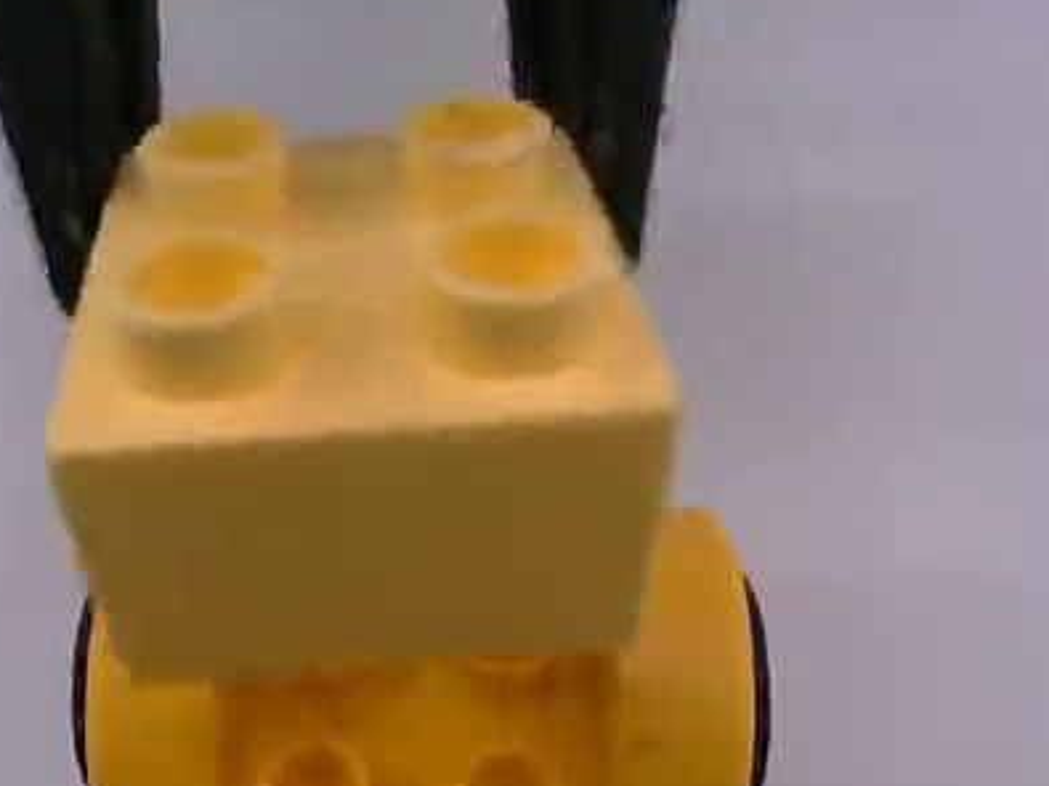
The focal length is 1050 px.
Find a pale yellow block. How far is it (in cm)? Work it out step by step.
Pixel: (365, 415)
Endpoints: (58, 401), (671, 379)
Apparent size = √((671 - 58)² + (401 - 379)²) = 613 px
True size ≈ 3.3 cm
Depth = focal length × true size / apparent size = 1050 × 3.3 / 613 = 5.7 cm
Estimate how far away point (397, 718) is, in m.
0.081
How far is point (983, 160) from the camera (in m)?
0.181
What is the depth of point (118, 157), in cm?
7.3
